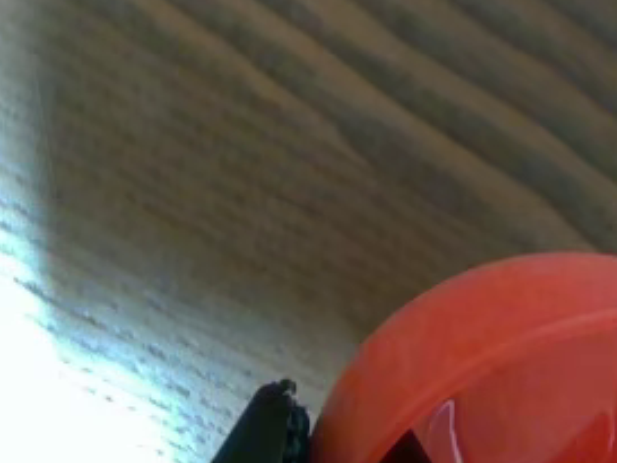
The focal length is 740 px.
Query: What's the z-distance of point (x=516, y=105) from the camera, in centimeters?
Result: ~13.4 cm.
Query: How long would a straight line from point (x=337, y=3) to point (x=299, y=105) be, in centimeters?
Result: ~1.9 cm.
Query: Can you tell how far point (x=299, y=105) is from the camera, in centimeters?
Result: ~12.7 cm.
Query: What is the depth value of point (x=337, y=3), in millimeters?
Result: ~124 mm.
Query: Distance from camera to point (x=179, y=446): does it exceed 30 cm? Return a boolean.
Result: False
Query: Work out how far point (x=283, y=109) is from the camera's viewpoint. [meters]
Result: ~0.127 m.
